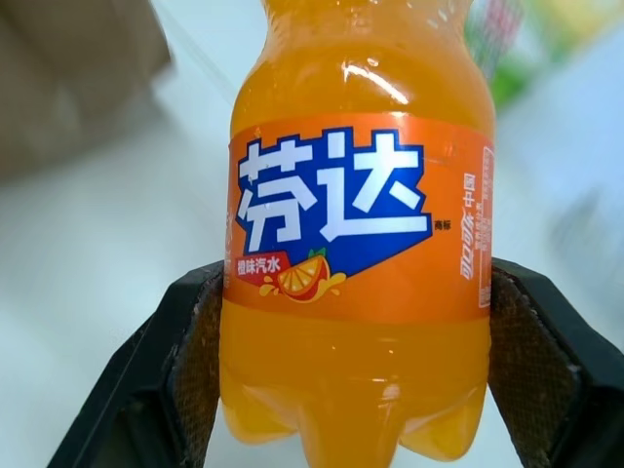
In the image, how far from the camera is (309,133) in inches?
2.72

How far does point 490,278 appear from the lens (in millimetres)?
81

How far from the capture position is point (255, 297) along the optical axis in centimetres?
7.3

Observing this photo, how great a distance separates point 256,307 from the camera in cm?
7.2

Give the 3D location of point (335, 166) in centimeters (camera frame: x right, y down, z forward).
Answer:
(0.5, -1.2, 6.7)

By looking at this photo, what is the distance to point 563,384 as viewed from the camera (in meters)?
0.060

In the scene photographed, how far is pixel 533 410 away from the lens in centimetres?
6.8

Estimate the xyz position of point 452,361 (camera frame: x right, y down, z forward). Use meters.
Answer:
(0.026, 0.023, 0.069)

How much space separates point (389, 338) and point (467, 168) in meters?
0.035

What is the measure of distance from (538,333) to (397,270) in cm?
2.8

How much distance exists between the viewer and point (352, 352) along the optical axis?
6.5cm

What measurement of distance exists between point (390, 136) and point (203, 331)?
0.051m

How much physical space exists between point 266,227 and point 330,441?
0.130 feet

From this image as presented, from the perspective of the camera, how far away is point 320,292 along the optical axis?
6.7cm

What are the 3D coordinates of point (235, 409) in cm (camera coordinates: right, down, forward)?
(-1.5, 3.6, 7.8)

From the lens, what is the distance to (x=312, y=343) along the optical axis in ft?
0.218

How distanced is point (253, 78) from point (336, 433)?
0.072 meters
